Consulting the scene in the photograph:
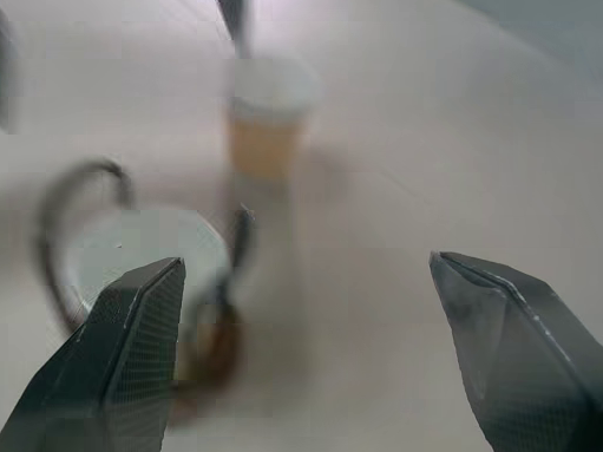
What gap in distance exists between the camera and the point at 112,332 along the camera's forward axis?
66 millimetres

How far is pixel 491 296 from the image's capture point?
0.08 meters

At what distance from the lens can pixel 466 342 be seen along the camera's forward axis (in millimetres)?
89

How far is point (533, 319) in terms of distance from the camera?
0.07 metres

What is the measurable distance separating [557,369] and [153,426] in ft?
0.20

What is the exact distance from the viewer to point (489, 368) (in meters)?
0.08

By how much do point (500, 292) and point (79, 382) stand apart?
0.07 meters

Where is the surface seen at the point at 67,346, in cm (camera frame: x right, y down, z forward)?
(-3.4, 1.7, 6.5)

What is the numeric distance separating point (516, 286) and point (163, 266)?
63 millimetres

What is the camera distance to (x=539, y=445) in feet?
0.23

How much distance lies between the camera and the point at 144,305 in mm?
73

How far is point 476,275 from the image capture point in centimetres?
8.7

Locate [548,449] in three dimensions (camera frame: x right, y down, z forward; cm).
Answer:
(3.4, 3.1, 6.7)

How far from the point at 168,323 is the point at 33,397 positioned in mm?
30

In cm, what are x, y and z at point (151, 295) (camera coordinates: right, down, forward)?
(-2.5, 1.2, 7.6)

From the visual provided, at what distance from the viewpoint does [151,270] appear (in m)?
0.09

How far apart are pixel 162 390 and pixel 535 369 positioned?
0.198ft
